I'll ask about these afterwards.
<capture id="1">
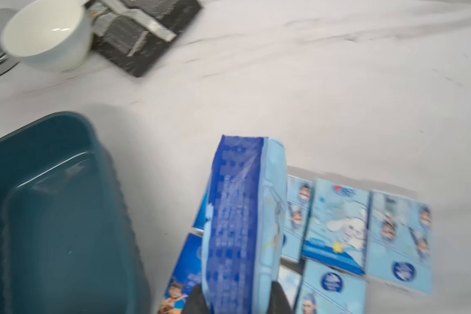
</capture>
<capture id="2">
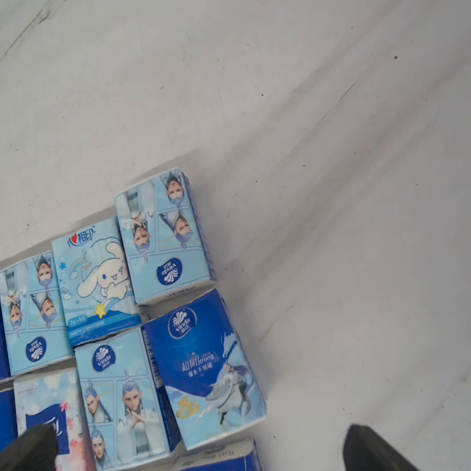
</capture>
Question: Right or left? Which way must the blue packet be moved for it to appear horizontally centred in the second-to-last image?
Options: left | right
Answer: left

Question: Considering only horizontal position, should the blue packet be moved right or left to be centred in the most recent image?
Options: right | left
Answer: right

